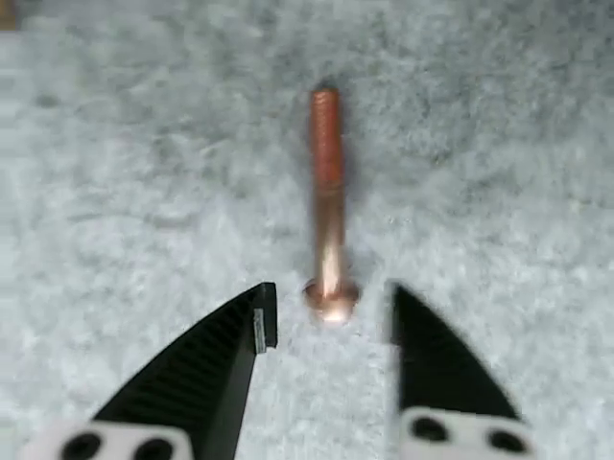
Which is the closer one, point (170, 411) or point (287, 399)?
point (170, 411)

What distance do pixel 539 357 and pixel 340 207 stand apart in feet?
0.343

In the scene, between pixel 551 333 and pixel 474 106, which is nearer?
pixel 474 106

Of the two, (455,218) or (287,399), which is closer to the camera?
(455,218)

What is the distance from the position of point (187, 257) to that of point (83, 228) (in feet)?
0.132

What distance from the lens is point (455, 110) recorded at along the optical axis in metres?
0.135

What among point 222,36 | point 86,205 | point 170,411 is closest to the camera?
point 170,411

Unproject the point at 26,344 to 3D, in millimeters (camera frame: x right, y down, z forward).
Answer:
(-118, 52, 192)

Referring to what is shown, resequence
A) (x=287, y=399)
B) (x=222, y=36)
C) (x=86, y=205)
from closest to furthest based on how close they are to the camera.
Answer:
(x=222, y=36), (x=86, y=205), (x=287, y=399)

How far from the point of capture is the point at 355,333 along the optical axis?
0.174m

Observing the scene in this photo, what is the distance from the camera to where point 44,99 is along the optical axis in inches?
5.73

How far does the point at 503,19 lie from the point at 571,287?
0.097 m

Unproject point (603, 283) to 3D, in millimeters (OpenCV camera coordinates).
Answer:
(111, 21, 156)

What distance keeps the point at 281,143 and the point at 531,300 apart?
109mm

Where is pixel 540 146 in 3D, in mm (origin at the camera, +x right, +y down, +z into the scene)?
(77, -25, 138)

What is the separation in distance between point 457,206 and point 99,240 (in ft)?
0.432

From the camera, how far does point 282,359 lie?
7.19 inches

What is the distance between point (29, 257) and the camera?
173 millimetres

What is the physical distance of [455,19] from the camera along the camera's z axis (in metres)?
0.125

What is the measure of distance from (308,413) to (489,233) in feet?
0.360

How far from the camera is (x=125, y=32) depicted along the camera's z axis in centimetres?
13.5

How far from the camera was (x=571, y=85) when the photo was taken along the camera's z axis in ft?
0.424

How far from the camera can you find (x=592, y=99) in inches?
5.13
